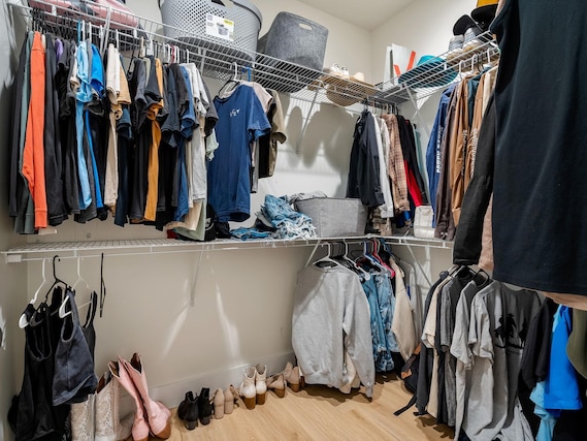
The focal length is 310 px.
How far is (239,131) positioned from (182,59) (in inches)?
21.0

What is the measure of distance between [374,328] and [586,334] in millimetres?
1080

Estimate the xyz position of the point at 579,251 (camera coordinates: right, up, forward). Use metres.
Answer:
(0.53, -0.06, 0.58)

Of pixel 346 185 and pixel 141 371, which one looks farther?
pixel 346 185

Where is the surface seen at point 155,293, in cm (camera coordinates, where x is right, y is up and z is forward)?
(-80, -42, 177)

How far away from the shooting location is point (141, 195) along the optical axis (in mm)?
1321

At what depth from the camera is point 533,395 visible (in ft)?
4.19

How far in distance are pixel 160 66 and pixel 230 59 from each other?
18.7 inches

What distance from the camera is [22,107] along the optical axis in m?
1.10

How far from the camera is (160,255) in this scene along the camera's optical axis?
177 cm

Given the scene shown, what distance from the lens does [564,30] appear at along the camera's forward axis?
1.95ft

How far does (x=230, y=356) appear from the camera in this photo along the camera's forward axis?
201 cm

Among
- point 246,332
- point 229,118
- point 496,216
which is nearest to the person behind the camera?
point 496,216

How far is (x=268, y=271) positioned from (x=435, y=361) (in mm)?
1129

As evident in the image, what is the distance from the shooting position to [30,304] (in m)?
1.20

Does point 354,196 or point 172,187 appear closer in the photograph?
point 172,187

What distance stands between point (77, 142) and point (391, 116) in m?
1.86

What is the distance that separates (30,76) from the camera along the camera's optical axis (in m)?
1.12

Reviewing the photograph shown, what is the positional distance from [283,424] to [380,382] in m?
0.77

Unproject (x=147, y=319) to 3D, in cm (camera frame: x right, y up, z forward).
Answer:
(-84, -57, 175)

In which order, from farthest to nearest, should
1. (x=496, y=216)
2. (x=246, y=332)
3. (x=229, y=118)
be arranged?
(x=246, y=332), (x=229, y=118), (x=496, y=216)

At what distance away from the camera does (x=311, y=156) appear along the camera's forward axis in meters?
2.33
